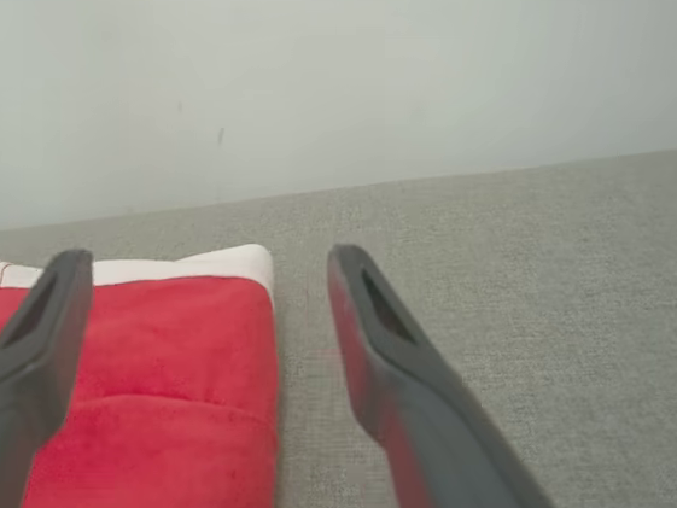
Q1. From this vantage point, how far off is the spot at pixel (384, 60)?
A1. Maybe 53.9cm.

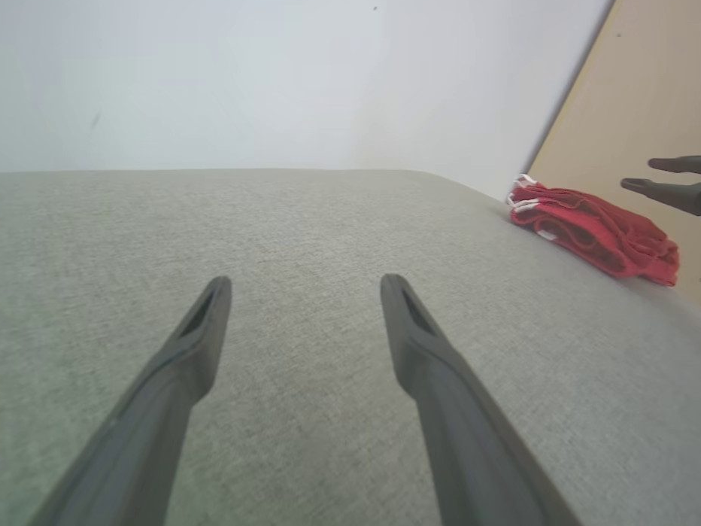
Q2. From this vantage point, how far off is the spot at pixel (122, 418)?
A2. Maybe 5.6cm.

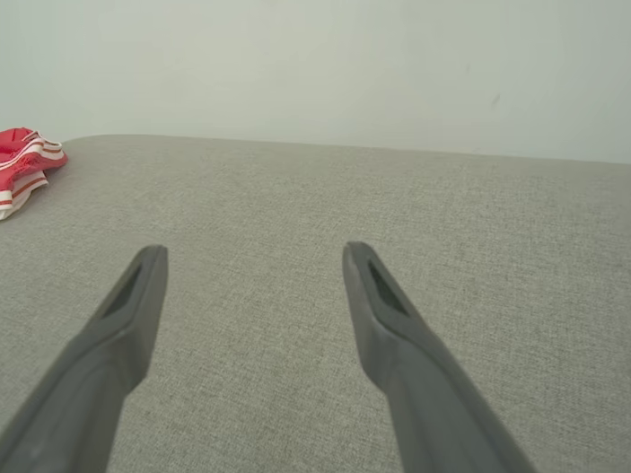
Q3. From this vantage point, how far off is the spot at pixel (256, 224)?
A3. Maybe 31.1cm.

